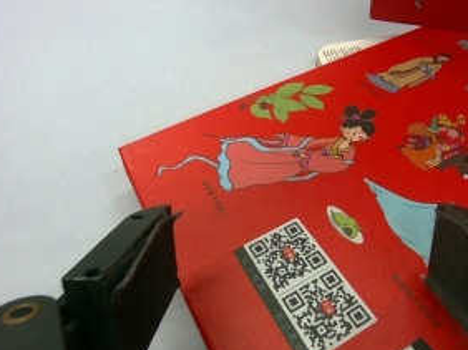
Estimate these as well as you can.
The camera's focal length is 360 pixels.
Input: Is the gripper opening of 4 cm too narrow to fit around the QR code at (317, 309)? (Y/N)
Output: N
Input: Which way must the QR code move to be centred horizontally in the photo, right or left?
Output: Left
